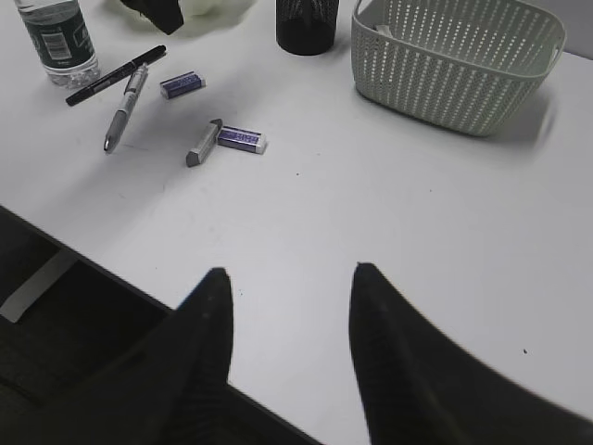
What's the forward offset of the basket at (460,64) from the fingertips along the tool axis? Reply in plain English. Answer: It's 13.4 inches.
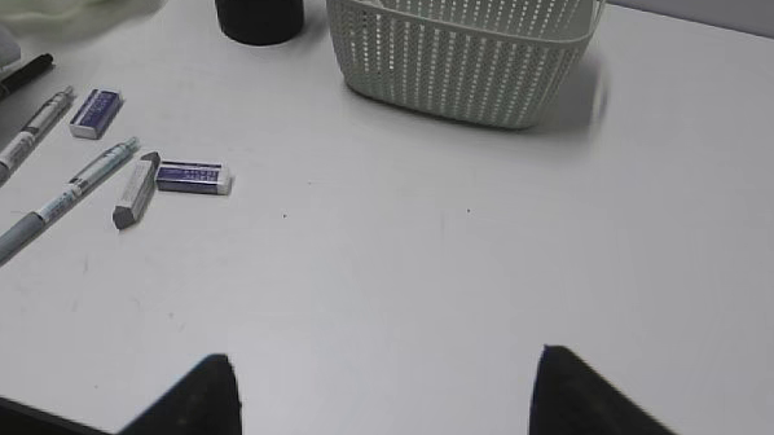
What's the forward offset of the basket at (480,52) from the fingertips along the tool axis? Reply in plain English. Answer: It's 14.7 inches.
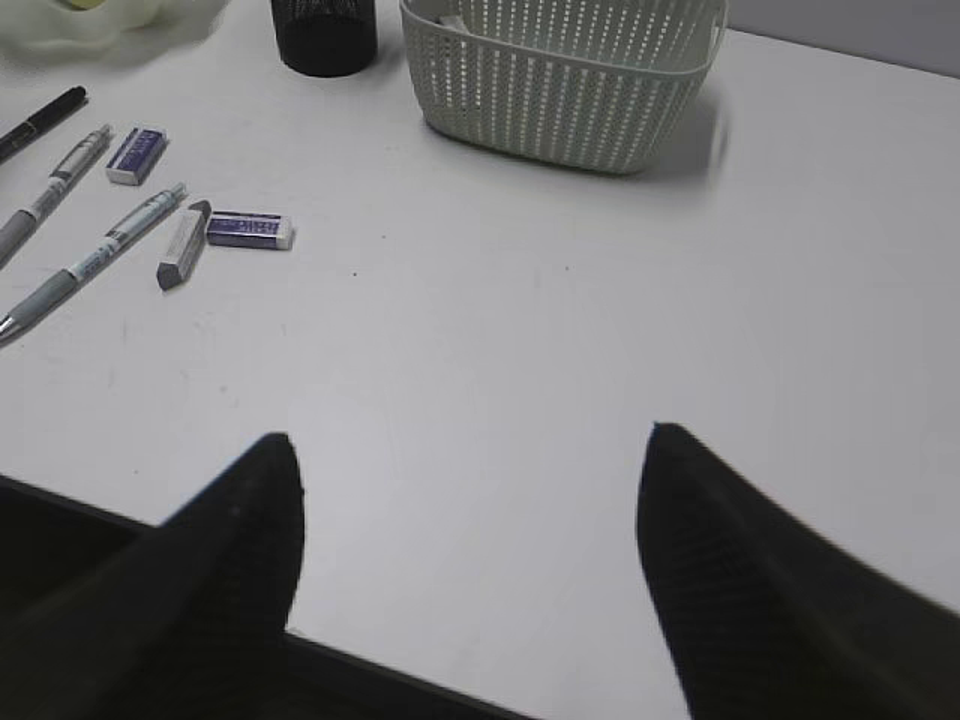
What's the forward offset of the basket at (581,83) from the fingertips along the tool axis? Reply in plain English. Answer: It's 14.6 inches.
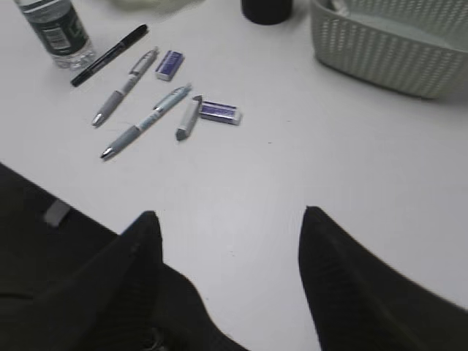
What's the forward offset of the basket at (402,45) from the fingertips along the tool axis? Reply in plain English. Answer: It's 11.5 inches.
